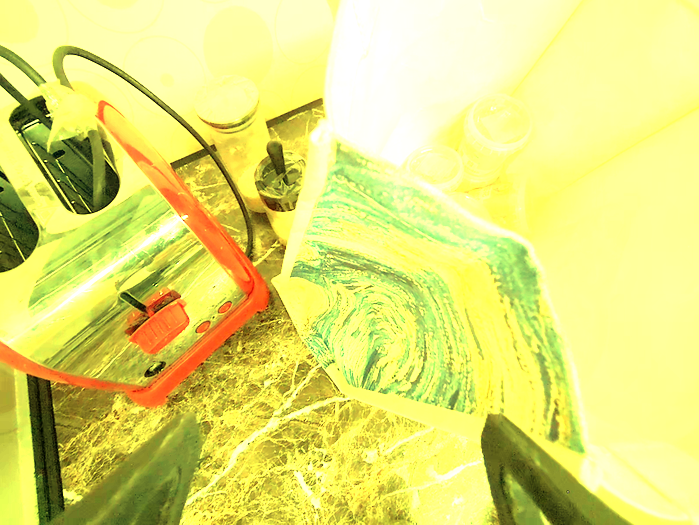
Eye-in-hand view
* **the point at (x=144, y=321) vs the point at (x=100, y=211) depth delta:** 3 centimeters.
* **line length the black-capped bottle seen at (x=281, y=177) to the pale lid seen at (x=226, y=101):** 10 centimeters.
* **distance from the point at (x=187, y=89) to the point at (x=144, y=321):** 36 centimeters.
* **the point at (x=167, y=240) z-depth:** 22 centimeters.
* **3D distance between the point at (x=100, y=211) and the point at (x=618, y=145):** 43 centimeters.
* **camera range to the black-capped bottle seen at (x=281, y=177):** 30 centimeters.
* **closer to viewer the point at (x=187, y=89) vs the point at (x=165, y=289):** The point at (x=165, y=289).
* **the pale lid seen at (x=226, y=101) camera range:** 30 centimeters.
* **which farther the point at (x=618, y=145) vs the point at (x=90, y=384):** The point at (x=618, y=145).
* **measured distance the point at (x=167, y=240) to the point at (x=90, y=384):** 13 centimeters.
